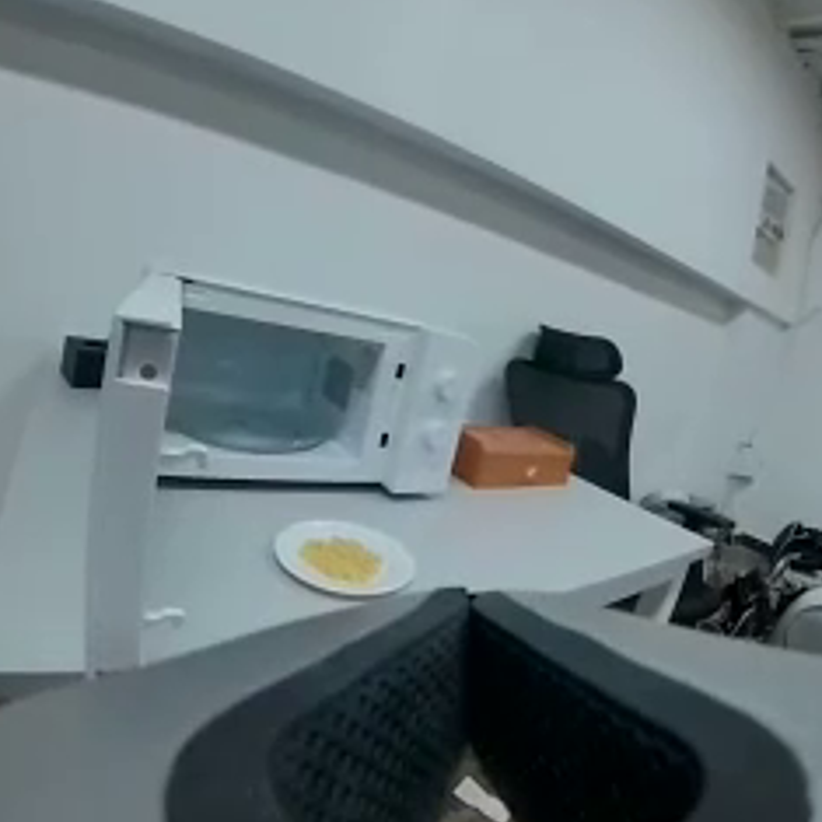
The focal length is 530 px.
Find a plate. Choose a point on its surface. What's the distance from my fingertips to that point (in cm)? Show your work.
Where the fingertips would meet: at (504, 585), depth ≈ 11.0 cm
Plate: at (348, 561), depth ≈ 53.3 cm
Forward = object depth - fingertip depth = 53.3 - 11.0 = 42.3 cm
Right of the fingertips ≈ -13.6 cm
Down from the fingertips ≈ 18.1 cm
Distance = sqrt(forward^2 + right^2 + down^2) = sqrt(42.3^2 + (-13.6)^2 + 18.1^2) = 48.0 cm
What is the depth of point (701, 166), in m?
2.143
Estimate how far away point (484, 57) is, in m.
1.388
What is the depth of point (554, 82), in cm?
155.9
